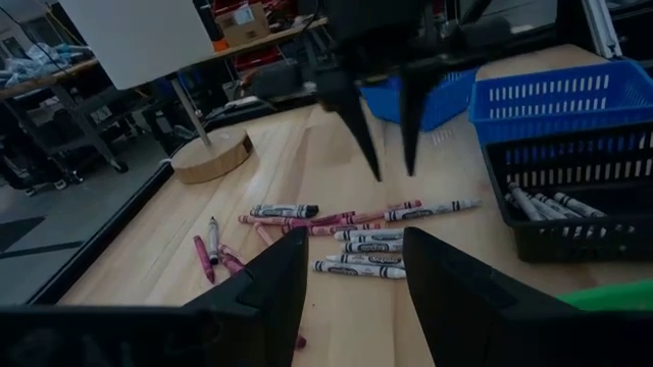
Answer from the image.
### does the silvery grey crayon seen at (324, 266) fall within 40 centimetres of gripper tips
Yes

### How much do the fingers need to go left or right to get in line with the black tray seen at (590, 164)? Round it. Write numbers in words.
Twenty-one centimetres to the right

### In the approach direction, what's the distance between the fingertips and the green basket seen at (624, 297)? Round it. Write numbers in words.
Three centimetres

### What vertical jog, in the gripper frame, puts the fingertips in line with the green basket seen at (624, 297)? Round it. Write numbers in words.
Five centimetres down

### The green basket seen at (624, 297) sideways from the fingers: how far? Round it. Write numbers in words.
Thirteen centimetres to the right

### How far in the gripper's pointing direction does the black tray seen at (590, 164) lie beyond the fingertips? Round it. Write numbers in words.
Eighteen centimetres

